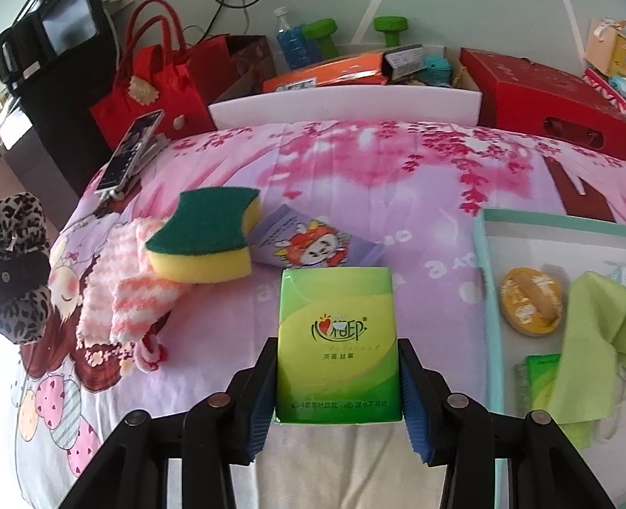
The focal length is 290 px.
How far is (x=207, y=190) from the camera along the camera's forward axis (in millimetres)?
244

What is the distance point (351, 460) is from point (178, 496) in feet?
0.396

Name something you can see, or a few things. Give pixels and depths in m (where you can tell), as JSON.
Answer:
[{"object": "white board", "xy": [344, 107], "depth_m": 0.366}, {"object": "yellow-green sponge", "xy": [204, 240], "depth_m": 0.182}, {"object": "red box", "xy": [548, 98], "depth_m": 0.299}, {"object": "green cloth", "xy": [600, 332]}, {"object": "teal-rimmed tray", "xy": [488, 313], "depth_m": 0.158}, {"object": "purple tissue pack", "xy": [316, 245], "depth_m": 0.205}]

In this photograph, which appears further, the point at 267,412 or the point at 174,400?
the point at 174,400

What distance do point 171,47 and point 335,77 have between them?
295 millimetres

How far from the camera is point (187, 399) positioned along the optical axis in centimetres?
17.0

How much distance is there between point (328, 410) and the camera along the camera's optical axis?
9.2 centimetres

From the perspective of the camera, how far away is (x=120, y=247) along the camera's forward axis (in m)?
0.268

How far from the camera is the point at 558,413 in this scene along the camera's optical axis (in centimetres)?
9.2

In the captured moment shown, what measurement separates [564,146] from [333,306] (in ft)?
1.319

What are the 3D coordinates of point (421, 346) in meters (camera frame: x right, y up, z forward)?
(0.067, -0.057, 0.167)

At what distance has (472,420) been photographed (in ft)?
0.200

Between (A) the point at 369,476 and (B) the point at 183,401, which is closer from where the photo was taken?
(A) the point at 369,476

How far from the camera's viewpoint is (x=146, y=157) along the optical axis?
405 millimetres

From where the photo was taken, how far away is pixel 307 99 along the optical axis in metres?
0.372

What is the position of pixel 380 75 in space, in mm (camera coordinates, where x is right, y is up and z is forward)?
(81, 232, 318)

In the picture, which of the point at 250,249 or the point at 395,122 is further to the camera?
the point at 395,122

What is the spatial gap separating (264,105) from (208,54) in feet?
0.519
